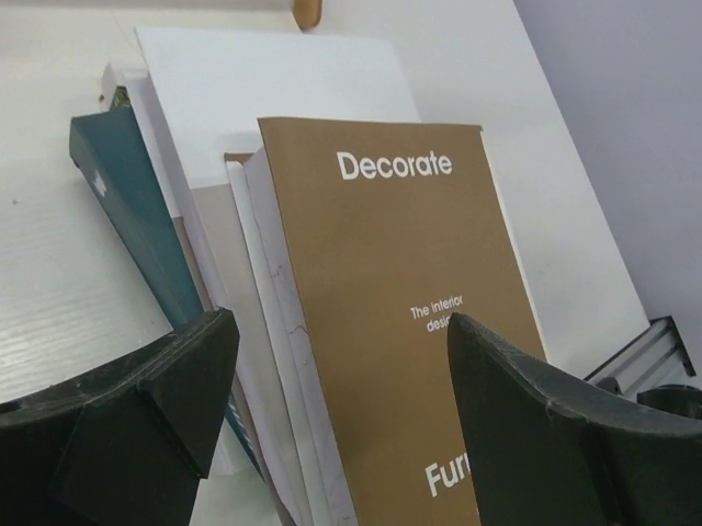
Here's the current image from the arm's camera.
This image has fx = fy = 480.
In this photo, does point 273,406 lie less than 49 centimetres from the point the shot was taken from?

Yes

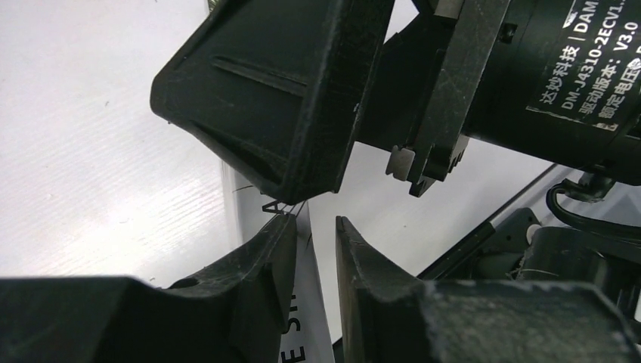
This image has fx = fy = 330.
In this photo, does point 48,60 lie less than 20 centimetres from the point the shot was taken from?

No

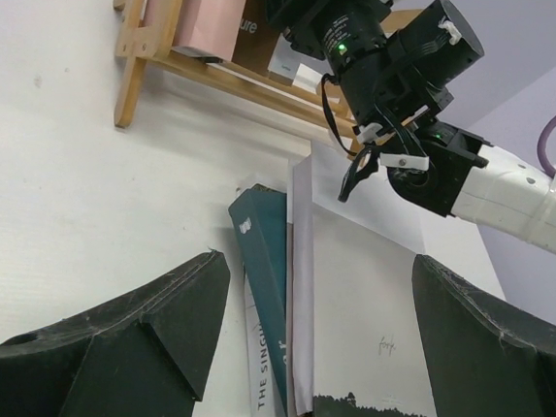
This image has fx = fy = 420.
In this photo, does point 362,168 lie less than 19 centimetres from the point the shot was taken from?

No

